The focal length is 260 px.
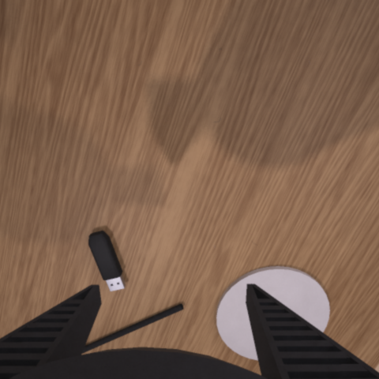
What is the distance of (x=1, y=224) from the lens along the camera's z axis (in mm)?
201

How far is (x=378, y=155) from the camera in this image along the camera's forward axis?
183 millimetres

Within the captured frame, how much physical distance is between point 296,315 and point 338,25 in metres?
0.169

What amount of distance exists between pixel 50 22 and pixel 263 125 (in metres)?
0.147

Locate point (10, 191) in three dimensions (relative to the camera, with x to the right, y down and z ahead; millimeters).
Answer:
(-129, 1, 193)

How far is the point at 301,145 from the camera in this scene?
181 millimetres

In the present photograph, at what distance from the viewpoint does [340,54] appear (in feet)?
0.539

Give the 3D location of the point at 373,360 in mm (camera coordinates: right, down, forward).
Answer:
(170, 158, 240)

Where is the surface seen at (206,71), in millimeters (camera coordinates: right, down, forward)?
(11, -76, 168)

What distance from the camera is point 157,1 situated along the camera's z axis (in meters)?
0.157

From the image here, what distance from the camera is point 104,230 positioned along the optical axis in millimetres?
202

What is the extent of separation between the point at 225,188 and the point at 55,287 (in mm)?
160

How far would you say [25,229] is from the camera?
0.202 metres

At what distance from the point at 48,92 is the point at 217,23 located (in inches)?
4.56

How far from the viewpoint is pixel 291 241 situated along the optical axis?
0.204m

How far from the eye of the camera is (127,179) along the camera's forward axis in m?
0.190
